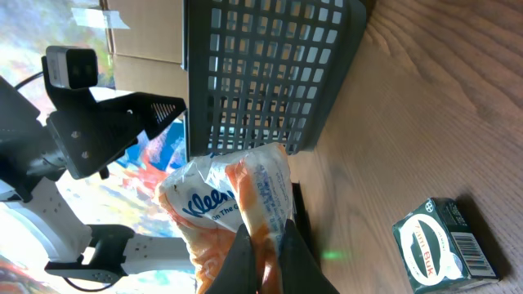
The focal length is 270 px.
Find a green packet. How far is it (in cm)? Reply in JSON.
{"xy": [447, 265], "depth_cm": 19.4}
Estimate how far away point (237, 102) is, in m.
0.492
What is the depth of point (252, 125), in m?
0.534
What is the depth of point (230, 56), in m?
0.426
